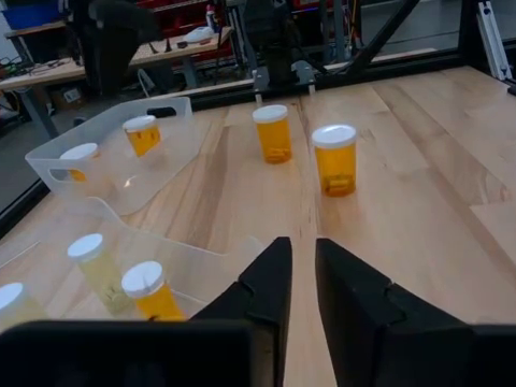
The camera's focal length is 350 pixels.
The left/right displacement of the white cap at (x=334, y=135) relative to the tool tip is 4.8 cm right.
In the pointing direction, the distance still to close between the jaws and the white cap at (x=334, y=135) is 25.7 cm.
